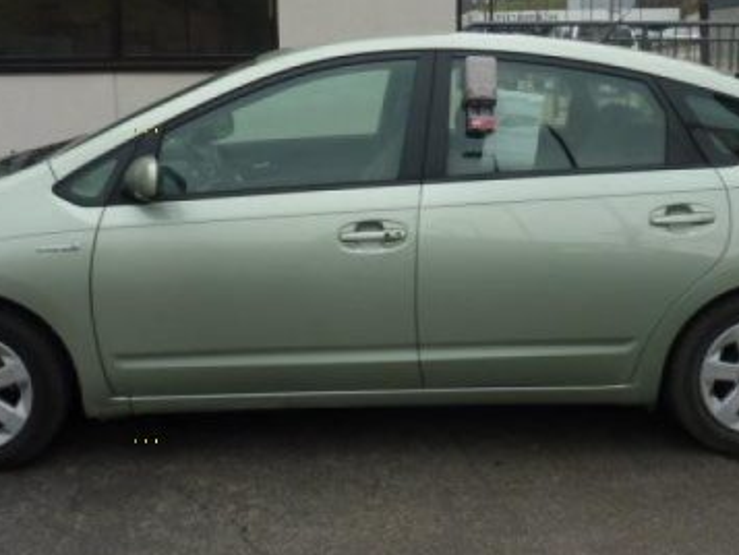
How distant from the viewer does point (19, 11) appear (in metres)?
7.76

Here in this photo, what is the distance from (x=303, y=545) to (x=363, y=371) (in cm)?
71

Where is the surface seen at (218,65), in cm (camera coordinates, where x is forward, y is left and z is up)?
(777, 119, 168)

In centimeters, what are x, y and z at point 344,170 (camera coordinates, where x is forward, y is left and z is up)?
(377, 9, 41)

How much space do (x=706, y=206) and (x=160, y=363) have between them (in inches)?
84.0

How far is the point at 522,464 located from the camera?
3.91 m

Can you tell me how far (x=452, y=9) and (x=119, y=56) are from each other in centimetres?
264

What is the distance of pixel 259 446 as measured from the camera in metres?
4.10

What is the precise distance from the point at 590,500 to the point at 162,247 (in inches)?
70.8

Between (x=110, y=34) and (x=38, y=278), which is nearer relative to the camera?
(x=38, y=278)

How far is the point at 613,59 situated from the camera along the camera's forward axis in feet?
12.7

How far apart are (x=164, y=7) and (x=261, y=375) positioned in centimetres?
486

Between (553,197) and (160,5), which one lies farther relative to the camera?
(160,5)

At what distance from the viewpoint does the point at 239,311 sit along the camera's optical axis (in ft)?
12.1

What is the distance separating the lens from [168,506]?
11.9 ft

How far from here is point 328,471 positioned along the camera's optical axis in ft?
12.7

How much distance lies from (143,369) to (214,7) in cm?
473

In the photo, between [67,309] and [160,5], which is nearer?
[67,309]

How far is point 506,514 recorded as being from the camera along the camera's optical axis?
11.6 feet

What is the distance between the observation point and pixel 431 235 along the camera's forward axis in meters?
3.64

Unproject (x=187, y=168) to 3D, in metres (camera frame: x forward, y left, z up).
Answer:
(3.78, 0.70, 0.42)
